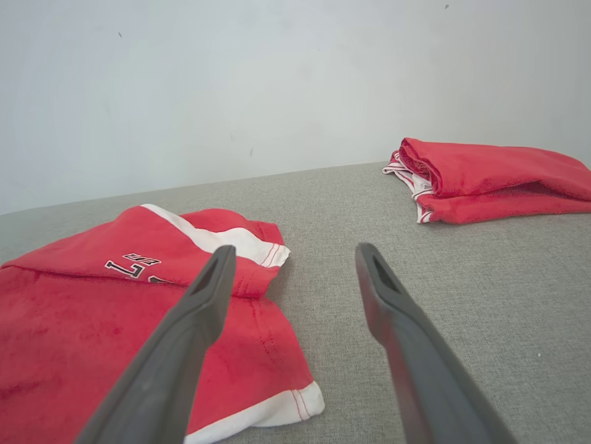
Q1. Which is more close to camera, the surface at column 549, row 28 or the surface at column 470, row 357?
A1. the surface at column 470, row 357

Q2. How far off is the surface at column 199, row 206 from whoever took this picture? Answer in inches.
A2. 15.5 in

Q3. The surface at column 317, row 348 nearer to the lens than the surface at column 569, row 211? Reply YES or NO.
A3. YES

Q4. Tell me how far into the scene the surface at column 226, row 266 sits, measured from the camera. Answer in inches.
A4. 3.9 in

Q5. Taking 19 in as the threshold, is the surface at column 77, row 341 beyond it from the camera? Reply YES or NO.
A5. NO

